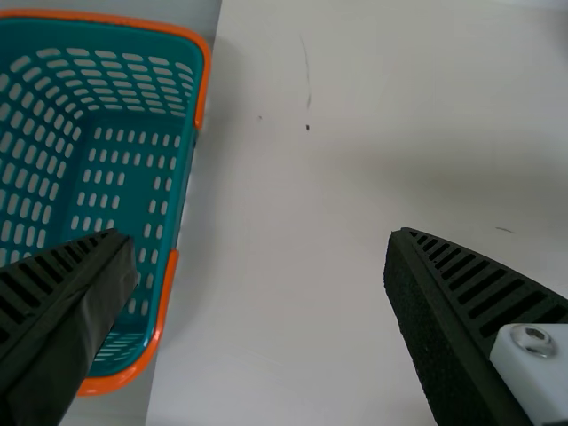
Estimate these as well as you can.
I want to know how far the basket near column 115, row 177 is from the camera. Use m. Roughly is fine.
0.53 m
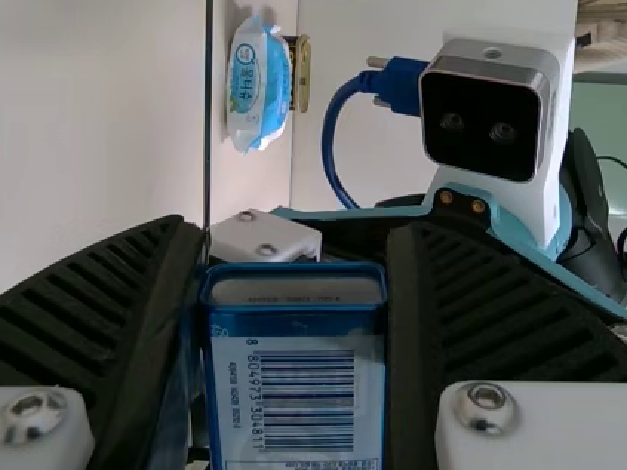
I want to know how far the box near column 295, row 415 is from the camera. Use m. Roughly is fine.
0.12 m
